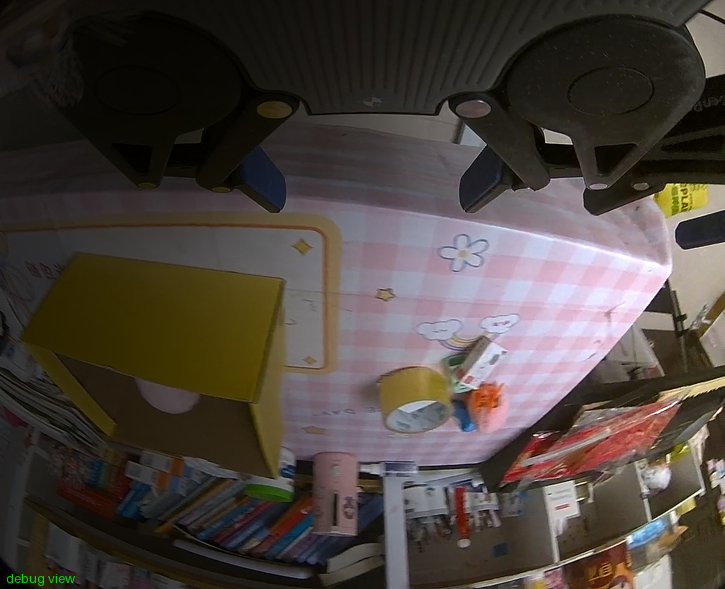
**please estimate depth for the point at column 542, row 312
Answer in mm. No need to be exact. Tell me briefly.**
Somewhere near 321 mm.

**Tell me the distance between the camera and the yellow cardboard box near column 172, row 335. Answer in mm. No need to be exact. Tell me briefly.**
Approximately 218 mm.

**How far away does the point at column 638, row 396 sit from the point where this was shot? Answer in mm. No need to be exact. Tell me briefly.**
The depth is 452 mm.

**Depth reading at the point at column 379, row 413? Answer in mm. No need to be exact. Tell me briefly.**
466 mm from the camera.

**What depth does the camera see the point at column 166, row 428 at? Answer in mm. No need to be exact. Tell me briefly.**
The point at column 166, row 428 sits about 345 mm away.

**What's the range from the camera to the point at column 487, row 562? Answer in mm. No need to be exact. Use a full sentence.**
The camera is 719 mm from the point at column 487, row 562.

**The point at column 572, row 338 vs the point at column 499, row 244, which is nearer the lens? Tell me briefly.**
The point at column 499, row 244 sits closer.

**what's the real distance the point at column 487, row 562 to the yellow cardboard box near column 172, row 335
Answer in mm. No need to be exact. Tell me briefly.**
It's about 1050 mm.

